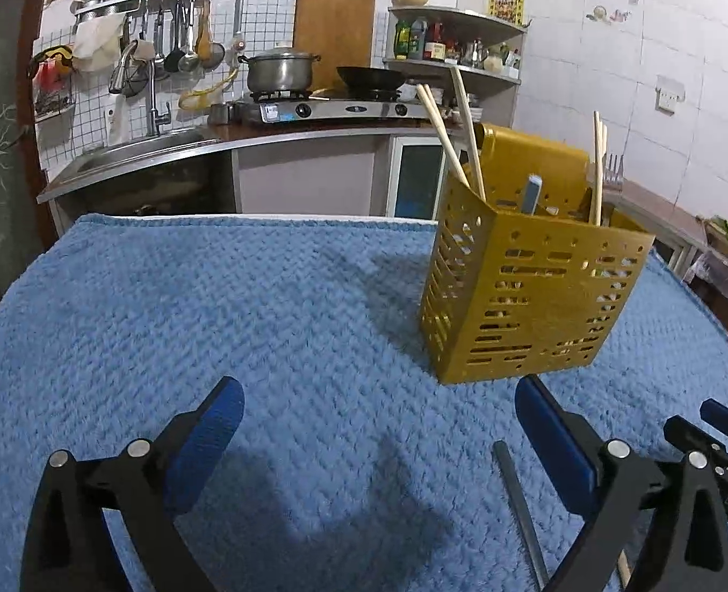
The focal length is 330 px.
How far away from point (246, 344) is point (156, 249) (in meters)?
0.206

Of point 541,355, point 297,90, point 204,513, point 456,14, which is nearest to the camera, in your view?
point 204,513

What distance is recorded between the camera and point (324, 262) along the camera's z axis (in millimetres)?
340

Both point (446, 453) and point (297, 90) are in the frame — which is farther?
point (297, 90)

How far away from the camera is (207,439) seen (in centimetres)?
8.3

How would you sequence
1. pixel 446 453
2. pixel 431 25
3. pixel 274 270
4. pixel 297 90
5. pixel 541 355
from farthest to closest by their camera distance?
pixel 431 25
pixel 297 90
pixel 274 270
pixel 541 355
pixel 446 453

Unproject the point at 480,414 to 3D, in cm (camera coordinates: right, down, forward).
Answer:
(7.8, 8.1, 20.6)

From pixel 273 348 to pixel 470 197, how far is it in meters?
0.172

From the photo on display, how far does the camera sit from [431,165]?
132.7cm

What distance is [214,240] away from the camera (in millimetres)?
363

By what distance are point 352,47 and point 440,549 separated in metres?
1.818

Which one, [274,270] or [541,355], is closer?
[541,355]

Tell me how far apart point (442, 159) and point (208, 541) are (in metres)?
1.475

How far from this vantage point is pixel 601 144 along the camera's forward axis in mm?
209

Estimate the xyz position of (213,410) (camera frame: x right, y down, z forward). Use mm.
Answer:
(-47, 35, 91)

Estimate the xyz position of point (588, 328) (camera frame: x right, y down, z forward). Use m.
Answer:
(0.172, 0.026, 0.214)

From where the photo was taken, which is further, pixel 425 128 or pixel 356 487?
pixel 425 128

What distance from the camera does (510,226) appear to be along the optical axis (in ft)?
0.507

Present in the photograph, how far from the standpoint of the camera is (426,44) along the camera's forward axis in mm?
1336

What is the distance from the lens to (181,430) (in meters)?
0.076

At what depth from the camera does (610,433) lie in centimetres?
18.6

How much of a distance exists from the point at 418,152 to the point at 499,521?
132.1 cm

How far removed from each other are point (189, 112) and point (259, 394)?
1374mm
